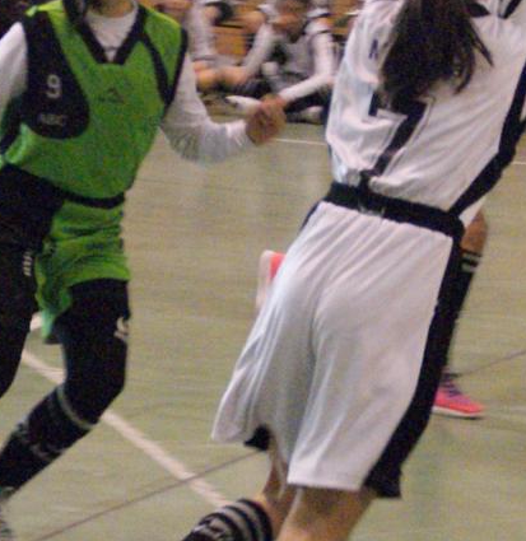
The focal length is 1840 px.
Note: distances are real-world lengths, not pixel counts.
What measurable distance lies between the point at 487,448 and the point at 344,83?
8.95 feet

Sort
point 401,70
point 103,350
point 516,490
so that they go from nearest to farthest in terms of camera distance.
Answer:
point 401,70
point 103,350
point 516,490

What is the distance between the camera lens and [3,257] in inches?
176

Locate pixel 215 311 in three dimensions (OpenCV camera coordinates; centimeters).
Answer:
(-20, 17, 784)

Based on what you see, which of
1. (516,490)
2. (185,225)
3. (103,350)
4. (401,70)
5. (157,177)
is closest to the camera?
(401,70)

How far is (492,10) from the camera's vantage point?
3458mm

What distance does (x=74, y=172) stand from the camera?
14.7 feet

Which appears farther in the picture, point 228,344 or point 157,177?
point 157,177

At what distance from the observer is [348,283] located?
334cm

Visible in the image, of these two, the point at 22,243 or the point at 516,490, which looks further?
the point at 516,490

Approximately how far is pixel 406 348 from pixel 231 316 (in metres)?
4.43

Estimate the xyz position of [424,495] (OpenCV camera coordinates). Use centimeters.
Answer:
(48, 67, 547)

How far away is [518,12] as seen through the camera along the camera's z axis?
3500 millimetres

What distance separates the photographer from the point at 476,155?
11.2 ft

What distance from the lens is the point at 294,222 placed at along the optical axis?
10.2 metres

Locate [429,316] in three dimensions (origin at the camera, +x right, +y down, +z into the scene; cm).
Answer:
(31, 8, 340)

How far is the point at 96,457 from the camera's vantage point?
5.63 metres

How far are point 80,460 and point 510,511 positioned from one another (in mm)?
1292

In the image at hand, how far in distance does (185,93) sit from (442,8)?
1433 mm

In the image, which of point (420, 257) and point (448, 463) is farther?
point (448, 463)

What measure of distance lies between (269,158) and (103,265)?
8461mm

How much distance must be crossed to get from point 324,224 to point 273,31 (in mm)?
11619

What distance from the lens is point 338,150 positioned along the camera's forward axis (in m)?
3.51
